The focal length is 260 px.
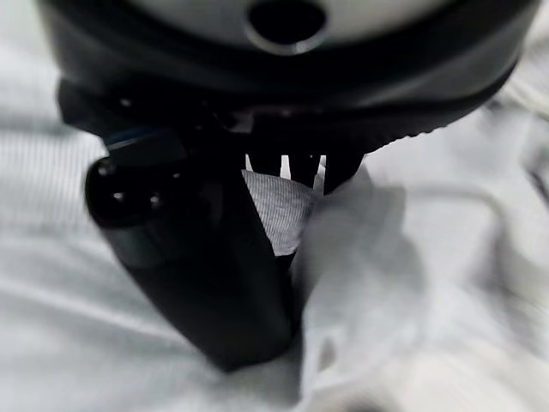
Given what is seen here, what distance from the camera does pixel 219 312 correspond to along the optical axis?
0.281 feet

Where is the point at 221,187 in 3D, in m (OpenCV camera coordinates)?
(-0.013, -0.007, 0.065)

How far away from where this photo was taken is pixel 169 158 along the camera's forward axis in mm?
60

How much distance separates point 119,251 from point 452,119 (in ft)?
0.34

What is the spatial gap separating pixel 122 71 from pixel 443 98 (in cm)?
7.8

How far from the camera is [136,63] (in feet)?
0.17

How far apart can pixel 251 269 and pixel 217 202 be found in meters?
0.03

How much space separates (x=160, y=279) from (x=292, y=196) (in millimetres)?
69

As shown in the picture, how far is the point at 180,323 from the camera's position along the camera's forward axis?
8.9 centimetres

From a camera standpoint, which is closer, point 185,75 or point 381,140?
point 185,75

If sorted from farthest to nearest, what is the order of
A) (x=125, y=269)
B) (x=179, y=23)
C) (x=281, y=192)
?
1. (x=281, y=192)
2. (x=125, y=269)
3. (x=179, y=23)

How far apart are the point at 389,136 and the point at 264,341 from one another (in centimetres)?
9.0

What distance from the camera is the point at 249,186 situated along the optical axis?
12.1 centimetres

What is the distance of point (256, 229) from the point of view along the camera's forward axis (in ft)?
0.26

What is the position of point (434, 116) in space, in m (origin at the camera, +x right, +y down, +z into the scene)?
(0.046, -0.028, 0.075)

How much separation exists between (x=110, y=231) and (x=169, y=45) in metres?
0.04

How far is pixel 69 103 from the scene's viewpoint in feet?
0.20

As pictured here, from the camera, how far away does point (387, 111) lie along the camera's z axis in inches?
2.64

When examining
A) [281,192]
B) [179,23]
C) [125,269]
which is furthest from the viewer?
[281,192]

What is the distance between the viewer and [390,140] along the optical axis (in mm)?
86

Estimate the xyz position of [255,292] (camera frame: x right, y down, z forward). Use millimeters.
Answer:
(-6, 26, 88)

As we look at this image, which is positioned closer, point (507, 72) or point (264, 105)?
point (264, 105)

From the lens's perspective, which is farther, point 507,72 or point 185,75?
point 507,72
